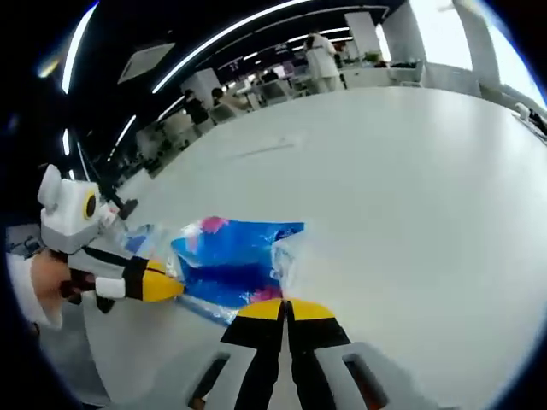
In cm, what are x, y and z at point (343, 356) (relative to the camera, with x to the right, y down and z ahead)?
(2.3, 5.4, 5.0)

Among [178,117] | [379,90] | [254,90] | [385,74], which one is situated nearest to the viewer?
[379,90]

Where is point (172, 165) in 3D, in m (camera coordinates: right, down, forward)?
(-0.505, -0.222, 0.700)

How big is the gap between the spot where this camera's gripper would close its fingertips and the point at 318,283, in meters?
0.016

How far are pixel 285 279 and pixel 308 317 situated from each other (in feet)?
0.169

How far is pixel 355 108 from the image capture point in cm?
39.3

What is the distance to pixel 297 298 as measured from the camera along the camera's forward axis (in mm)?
125

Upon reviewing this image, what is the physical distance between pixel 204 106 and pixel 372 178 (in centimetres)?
353.6

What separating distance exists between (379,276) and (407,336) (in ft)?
0.170

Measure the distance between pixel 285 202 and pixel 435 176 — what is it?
18.9 cm

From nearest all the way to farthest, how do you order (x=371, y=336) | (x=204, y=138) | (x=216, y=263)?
(x=371, y=336), (x=216, y=263), (x=204, y=138)

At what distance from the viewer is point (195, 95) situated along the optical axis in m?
2.572

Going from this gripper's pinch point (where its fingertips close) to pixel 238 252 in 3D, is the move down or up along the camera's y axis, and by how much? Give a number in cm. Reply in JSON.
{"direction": "up", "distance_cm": 2.0}

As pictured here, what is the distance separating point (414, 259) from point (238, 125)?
79.8 cm

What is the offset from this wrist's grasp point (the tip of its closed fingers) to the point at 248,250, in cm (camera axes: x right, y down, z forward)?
(-4.2, -2.2, 3.1)

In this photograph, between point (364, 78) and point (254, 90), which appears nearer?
point (364, 78)

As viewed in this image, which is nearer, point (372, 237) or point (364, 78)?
point (372, 237)

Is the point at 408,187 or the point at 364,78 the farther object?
the point at 364,78

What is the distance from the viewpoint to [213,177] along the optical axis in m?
0.358

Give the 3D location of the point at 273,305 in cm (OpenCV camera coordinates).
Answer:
(-0.5, 5.1, 9.2)

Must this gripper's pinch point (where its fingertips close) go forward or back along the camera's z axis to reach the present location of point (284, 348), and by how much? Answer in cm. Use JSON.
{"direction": "back", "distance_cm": 3.1}

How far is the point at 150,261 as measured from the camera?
0.509 ft

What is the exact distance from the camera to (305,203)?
197mm

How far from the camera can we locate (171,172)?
589 mm

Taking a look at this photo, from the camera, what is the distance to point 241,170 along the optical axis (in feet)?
1.070

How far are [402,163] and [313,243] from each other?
158mm

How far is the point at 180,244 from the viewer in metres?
0.169
